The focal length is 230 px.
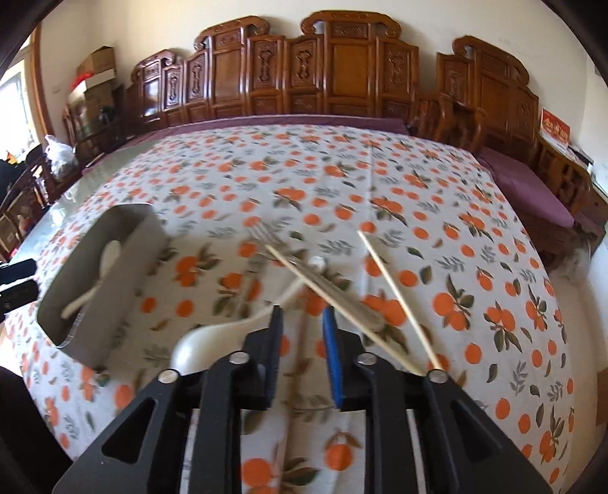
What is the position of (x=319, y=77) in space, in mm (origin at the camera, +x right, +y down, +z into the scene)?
(85, -932, 955)

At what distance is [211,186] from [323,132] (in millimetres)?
324

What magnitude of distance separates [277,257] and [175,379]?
18.9 cm

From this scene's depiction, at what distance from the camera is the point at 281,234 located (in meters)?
0.273

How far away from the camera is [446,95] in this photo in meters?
0.484

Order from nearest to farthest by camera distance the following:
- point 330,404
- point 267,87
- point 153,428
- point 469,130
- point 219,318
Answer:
point 153,428, point 330,404, point 219,318, point 469,130, point 267,87

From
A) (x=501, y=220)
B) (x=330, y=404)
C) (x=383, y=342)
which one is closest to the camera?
(x=330, y=404)

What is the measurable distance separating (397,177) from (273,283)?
0.934 ft

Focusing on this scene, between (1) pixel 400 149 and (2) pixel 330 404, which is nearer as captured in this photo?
(2) pixel 330 404

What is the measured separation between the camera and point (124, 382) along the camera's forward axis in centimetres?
14.9

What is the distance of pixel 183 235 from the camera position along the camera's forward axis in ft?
0.926

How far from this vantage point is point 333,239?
26.3 centimetres

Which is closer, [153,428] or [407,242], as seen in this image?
[153,428]

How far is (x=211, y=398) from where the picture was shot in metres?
0.055

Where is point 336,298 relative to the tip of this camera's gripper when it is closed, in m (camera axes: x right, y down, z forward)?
(0.029, 0.001, 0.077)

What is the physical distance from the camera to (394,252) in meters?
0.246

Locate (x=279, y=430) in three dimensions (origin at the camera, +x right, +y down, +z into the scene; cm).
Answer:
(-1.7, 12.5, 13.5)

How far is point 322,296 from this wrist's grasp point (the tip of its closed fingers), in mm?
84

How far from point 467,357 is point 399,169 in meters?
0.336

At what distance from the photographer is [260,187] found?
34.9cm

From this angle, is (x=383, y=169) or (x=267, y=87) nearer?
(x=383, y=169)

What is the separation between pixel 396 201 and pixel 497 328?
8.60 inches

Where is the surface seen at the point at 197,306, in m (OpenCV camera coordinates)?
(-0.103, 0.048, 0.210)

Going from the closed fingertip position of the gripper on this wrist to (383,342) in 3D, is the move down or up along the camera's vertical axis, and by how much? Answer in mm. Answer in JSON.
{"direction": "down", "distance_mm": 35}

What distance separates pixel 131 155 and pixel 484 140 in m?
1.158

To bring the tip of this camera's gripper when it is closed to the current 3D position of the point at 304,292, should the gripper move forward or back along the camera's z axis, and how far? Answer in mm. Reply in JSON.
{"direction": "forward", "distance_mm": 87}

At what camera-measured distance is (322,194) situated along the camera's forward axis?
0.326 meters
